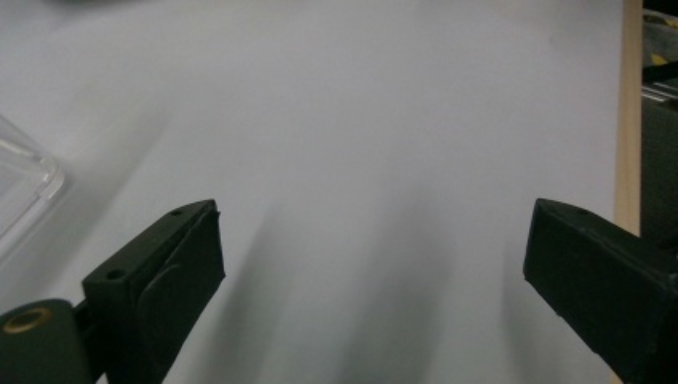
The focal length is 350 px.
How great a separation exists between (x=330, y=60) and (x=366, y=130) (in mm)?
44

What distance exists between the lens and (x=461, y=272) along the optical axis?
124 millimetres

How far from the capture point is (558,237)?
0.261 feet

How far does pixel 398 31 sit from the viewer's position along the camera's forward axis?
179mm

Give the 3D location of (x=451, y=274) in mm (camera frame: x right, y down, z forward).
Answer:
(40, 29, 124)

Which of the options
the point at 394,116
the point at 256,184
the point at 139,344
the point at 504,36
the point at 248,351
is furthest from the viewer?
the point at 504,36

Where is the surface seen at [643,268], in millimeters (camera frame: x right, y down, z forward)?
(54, 13, 61)

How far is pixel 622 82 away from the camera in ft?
0.580

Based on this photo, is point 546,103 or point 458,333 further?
point 546,103

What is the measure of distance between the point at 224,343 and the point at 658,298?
10.7 centimetres

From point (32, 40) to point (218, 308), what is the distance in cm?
15.2

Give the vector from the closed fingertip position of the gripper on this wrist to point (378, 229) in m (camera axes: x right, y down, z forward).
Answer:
(0.005, 0.006, 0.016)

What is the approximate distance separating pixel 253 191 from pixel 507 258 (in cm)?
9.8

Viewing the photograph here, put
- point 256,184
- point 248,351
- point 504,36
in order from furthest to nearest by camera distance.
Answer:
point 504,36 → point 256,184 → point 248,351

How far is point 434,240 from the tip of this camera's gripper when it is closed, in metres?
0.032

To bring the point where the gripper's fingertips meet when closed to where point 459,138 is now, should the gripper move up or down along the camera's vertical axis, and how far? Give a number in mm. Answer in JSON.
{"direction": "up", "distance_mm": 31}

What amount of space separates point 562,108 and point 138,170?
0.189 metres

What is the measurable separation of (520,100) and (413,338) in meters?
0.122

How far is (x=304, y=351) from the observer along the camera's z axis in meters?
0.109

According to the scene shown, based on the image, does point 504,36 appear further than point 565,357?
Yes

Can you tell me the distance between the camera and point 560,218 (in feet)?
0.261

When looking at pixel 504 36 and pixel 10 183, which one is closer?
pixel 10 183

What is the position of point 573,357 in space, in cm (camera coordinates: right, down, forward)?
(7.8, 5.5, 11.4)

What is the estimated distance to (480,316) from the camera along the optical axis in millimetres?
118

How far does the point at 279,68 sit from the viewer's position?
0.529 ft

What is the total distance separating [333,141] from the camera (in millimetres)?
145

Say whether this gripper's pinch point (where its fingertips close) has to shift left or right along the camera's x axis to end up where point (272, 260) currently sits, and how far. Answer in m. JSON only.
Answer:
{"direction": "left", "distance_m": 0.033}
